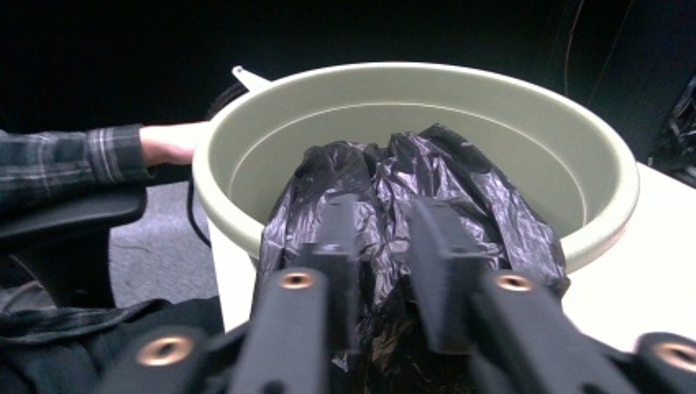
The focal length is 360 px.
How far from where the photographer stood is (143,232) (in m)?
1.43

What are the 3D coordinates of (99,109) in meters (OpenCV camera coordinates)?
(-0.788, -0.278, 1.124)

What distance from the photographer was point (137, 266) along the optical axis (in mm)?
1281

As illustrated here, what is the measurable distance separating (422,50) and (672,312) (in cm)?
125.4

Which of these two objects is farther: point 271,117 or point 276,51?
point 276,51

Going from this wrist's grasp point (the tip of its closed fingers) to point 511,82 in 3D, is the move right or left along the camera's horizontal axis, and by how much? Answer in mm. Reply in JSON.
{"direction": "right", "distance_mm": 103}

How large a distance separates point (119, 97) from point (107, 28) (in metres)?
0.20

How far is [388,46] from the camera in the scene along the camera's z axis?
1.33m

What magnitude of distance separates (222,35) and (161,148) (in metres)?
0.84

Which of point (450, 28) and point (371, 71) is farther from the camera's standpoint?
point (450, 28)

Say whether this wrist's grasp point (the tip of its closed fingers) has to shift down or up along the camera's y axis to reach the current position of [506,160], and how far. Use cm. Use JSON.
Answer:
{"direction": "up", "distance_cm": 3.3}

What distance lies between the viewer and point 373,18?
1.25 metres

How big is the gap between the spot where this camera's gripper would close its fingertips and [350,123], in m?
0.18

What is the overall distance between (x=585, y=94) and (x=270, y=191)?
1.69m

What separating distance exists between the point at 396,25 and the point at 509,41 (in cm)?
53.7

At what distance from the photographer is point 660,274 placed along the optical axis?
357mm

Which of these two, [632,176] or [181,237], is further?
[181,237]

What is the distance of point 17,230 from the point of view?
39.1 cm

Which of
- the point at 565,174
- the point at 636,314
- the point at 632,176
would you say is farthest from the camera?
the point at 636,314

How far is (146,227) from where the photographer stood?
1.45m

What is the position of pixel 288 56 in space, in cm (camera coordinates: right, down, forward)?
(-20.6, -48.4, 123.0)

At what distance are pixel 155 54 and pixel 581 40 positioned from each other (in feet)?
5.16

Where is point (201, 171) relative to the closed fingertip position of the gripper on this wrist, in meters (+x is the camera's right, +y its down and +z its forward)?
(-0.075, -0.018, 0.048)

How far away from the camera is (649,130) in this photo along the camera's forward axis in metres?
1.40

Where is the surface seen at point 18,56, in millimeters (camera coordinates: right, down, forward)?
(-920, -393, 995)

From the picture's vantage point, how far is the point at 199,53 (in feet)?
3.72

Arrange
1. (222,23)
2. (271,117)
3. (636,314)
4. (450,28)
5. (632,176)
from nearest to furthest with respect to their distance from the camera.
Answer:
(632,176) < (271,117) < (636,314) < (222,23) < (450,28)
